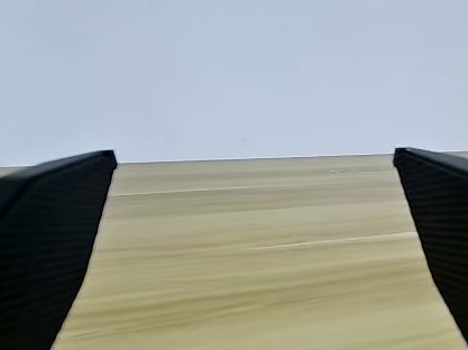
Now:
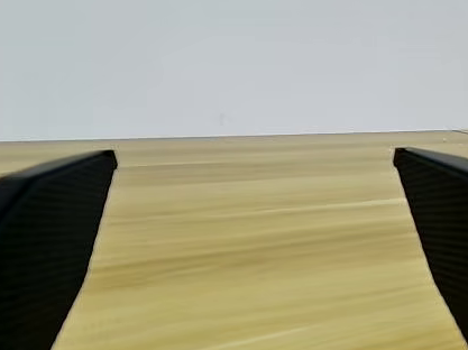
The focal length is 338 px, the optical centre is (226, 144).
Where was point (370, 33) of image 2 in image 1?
[396, 68]
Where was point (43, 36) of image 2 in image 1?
[83, 74]
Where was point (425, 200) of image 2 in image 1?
on the gripper
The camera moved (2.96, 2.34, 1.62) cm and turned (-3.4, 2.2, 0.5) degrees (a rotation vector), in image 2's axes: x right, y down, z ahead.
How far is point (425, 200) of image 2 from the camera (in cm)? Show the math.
Match in image 1: it moves with the camera, so can't triangulate
Estimated depth ≈ 8.5 cm
